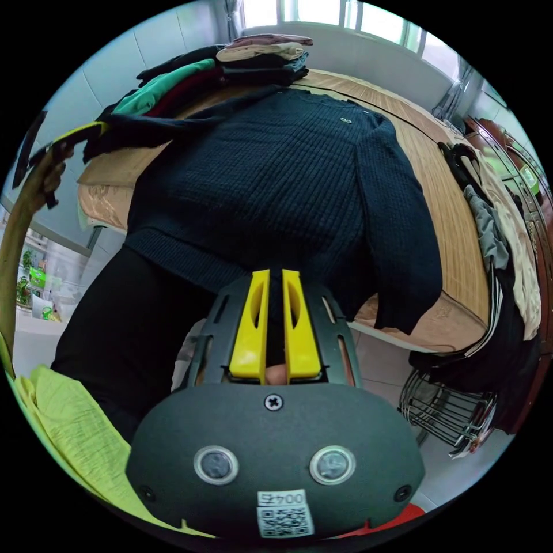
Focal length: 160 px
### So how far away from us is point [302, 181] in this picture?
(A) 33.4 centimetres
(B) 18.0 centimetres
(B)

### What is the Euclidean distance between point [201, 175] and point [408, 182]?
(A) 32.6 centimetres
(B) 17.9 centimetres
(A)

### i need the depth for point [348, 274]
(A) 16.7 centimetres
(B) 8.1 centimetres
(A)

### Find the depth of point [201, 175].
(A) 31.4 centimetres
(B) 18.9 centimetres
(B)

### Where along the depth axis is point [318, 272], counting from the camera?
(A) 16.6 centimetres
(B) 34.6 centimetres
(A)

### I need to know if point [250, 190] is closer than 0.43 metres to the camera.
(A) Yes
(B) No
(A)

